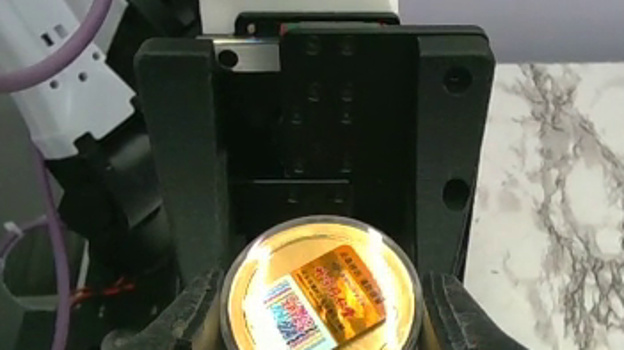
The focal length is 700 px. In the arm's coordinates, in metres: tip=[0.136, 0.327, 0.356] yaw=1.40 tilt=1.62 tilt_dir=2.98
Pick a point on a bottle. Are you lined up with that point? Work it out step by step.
Bottle: pixel (320, 310)
Going straight down, the gripper lands: below the image
Gap right in the image ≈ -0.002 m
Gap up in the image ≈ -0.013 m (measured parallel to the ground, though from here the point appears above the landing spot)
Image right, in the arm's axes = (cos(yaw), sin(yaw)) = (cos(1.40), sin(1.40)) = (0.170, 0.985)
Image up, in the arm's axes = (-sin(yaw), cos(yaw)) = (-0.985, 0.170)
Move = gap right · image right + gap up · image up = -0.002 · (0.170, 0.985) + (-0.013) · (-0.985, 0.170) = (0.012, -0.004) m
New position = tip + move = (0.136, 0.327) + (0.012, -0.004) = (0.148, 0.323) m
Length of the move = √(0.012² + (-0.004)²) = 0.013 m
Lined up (within 0.02 m)? 0.013 < 0.02, so yes
